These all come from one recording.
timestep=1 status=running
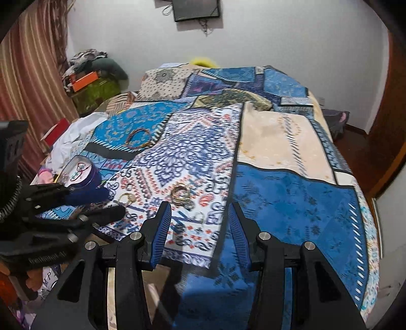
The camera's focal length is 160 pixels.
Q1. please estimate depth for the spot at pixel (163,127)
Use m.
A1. Roughly 0.33 meters

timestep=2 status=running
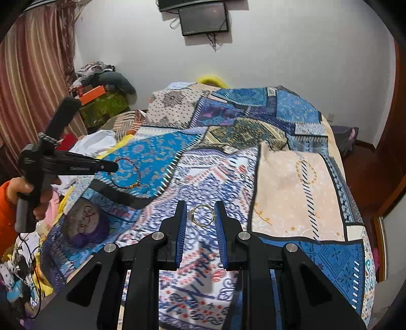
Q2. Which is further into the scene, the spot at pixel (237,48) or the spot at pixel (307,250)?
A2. The spot at pixel (237,48)

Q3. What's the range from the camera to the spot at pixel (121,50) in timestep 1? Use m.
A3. Roughly 1.21 meters

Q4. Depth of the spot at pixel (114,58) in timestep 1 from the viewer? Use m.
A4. Roughly 1.29 meters

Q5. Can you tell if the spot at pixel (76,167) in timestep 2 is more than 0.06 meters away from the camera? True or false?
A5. True

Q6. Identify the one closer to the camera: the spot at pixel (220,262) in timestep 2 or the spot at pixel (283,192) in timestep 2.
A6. The spot at pixel (220,262) in timestep 2

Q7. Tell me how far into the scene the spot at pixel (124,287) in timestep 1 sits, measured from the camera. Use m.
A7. Roughly 0.04 meters

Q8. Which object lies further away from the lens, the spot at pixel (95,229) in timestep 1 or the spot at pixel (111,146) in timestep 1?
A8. The spot at pixel (111,146) in timestep 1

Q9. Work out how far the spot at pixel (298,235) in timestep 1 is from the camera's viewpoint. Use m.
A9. Roughly 0.12 meters

